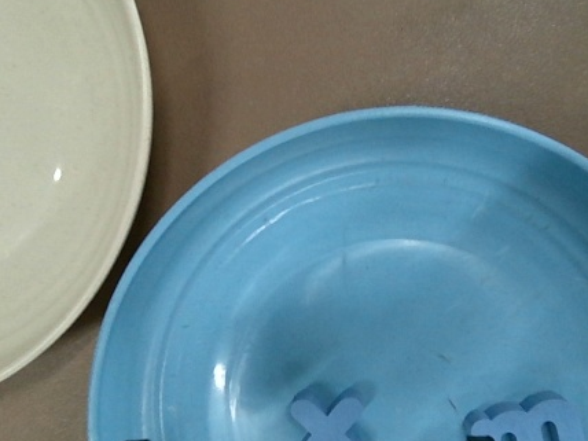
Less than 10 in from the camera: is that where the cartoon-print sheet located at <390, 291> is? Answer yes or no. Not in frame.
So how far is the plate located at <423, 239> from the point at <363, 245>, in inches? Around 0.8 in.
